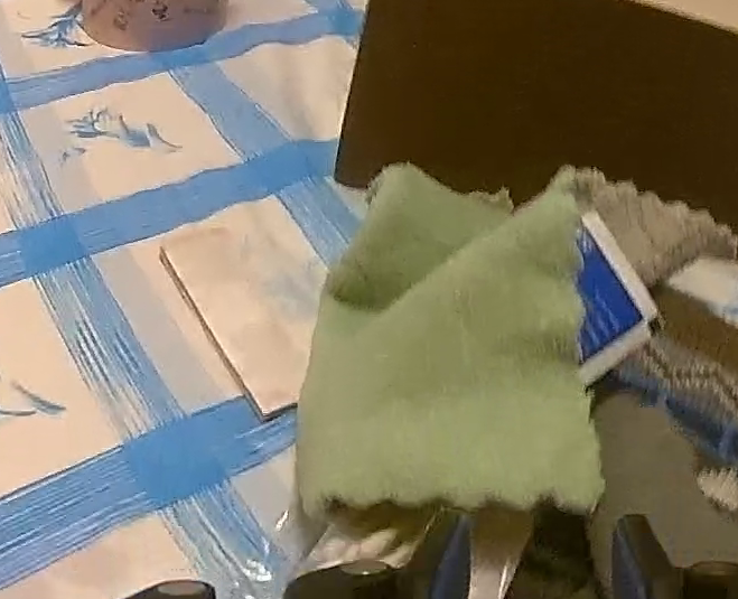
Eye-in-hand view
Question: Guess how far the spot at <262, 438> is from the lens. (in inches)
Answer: 10.9

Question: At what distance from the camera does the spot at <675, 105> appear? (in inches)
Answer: 13.0

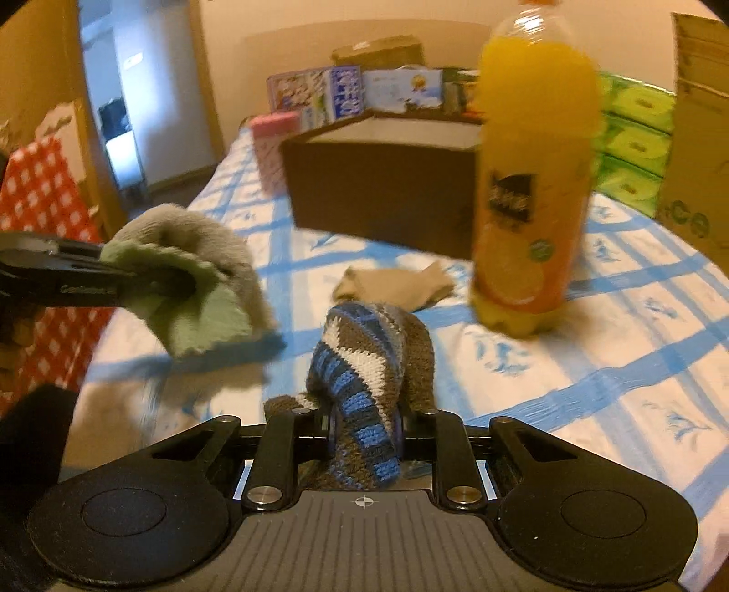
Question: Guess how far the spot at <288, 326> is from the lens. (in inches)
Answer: 11.2

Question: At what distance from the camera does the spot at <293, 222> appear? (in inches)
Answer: 17.0

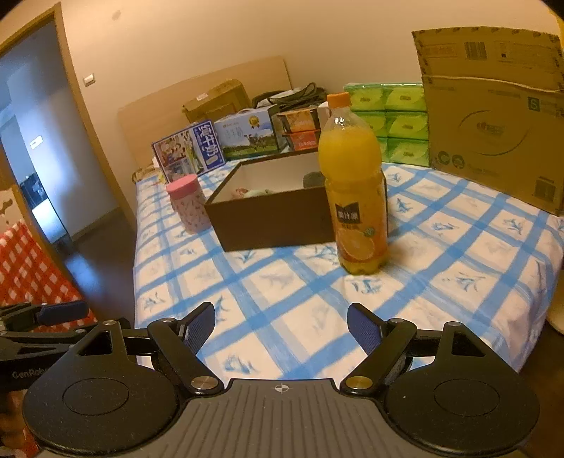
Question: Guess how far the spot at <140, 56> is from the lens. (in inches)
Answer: 51.4

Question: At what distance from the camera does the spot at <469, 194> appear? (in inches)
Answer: 19.8

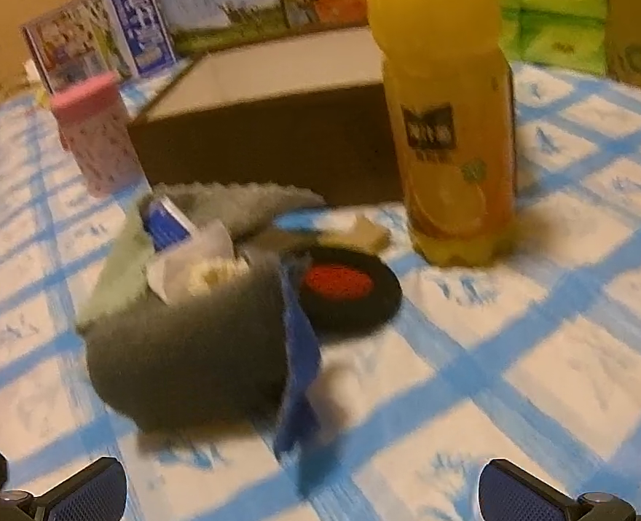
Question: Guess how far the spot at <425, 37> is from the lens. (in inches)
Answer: 12.4

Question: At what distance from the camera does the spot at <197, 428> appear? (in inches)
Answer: 13.0

